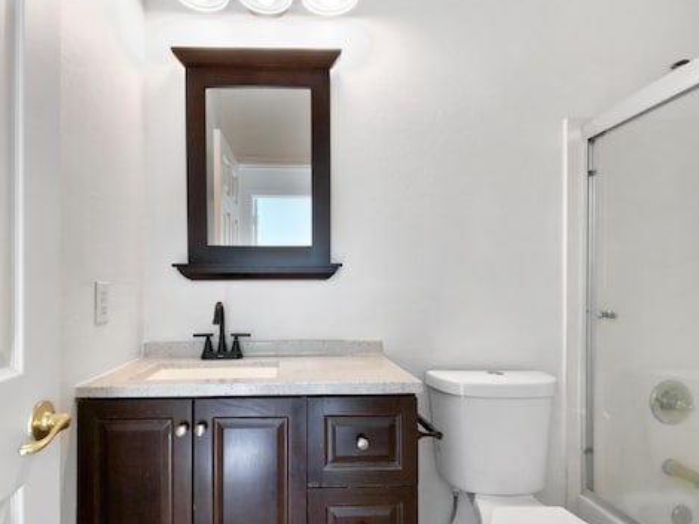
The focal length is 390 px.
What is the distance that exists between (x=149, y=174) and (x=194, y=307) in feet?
1.78

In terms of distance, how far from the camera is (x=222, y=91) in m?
1.51

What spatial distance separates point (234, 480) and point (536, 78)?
1.83m

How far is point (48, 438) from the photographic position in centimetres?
55

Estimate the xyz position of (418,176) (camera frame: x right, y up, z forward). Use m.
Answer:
(0.26, 0.33, 1.62)

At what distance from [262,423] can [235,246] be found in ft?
2.35

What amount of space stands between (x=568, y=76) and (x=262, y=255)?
4.68 ft

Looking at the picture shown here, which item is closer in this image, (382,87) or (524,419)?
(524,419)

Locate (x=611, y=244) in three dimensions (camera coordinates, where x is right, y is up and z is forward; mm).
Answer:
(989, 55, 1637)

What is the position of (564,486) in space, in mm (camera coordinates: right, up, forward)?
(840, -900, 1601)

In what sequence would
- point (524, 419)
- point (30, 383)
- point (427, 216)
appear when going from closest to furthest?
point (30, 383), point (524, 419), point (427, 216)

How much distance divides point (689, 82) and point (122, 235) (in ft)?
6.14

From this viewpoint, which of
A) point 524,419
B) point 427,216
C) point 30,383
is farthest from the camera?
point 427,216

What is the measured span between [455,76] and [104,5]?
4.14 ft

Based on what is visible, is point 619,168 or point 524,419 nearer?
point 524,419

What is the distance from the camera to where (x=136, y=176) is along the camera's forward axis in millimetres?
1362

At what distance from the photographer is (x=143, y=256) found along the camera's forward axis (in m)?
1.41

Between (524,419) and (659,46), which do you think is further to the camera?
(659,46)

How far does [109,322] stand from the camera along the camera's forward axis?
1.11m

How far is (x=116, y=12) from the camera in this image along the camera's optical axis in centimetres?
124

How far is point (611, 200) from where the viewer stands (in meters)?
1.65

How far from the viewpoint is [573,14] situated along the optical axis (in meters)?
1.76

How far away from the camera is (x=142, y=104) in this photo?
4.73 feet
